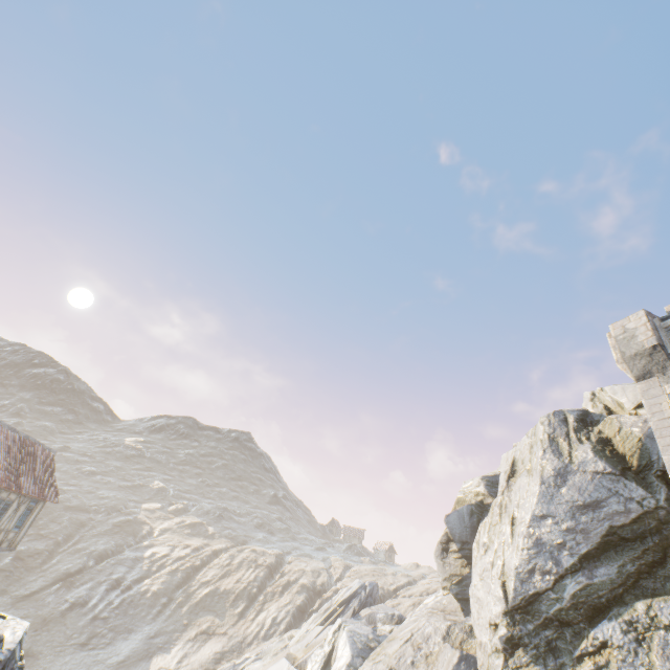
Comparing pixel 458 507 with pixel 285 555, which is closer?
pixel 458 507

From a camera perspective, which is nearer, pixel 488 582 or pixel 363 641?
pixel 488 582

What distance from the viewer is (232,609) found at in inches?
1540

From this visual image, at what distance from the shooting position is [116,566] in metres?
41.4

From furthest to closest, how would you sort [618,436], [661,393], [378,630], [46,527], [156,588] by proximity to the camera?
[46,527] > [156,588] > [378,630] > [618,436] > [661,393]

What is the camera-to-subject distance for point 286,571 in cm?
4881

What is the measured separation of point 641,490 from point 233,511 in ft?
260

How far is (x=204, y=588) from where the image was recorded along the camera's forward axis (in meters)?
41.6

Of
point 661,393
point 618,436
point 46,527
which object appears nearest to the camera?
point 661,393

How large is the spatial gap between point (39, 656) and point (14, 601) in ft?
25.1

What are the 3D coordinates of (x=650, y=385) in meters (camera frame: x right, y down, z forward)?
(12.93, 2.08, 13.72)

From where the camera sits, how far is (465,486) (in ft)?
84.4

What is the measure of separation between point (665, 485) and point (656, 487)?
0.32 meters

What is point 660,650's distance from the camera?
11.3m

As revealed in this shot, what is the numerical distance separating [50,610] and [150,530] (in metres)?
21.5

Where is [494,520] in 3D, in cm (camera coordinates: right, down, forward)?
(928, 1080, 1947)

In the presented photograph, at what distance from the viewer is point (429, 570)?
64.4 m

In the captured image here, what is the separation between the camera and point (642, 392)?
13906 millimetres

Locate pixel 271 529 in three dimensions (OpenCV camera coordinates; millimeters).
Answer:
(-13884, 42571, 73438)

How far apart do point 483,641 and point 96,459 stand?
8724 cm

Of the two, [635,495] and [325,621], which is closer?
[635,495]

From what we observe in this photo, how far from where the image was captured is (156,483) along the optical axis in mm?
74000

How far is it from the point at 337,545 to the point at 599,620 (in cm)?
7722
